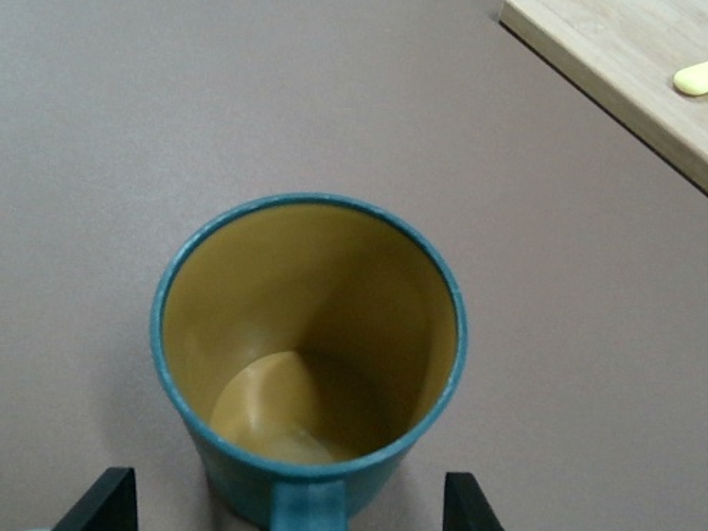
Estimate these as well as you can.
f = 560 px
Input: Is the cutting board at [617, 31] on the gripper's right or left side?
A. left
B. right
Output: B
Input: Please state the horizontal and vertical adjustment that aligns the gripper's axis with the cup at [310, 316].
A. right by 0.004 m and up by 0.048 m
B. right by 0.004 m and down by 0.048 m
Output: A
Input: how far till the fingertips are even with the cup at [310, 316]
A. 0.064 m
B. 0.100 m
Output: A
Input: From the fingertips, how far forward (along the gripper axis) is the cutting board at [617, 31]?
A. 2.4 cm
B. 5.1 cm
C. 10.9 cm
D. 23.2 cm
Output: D
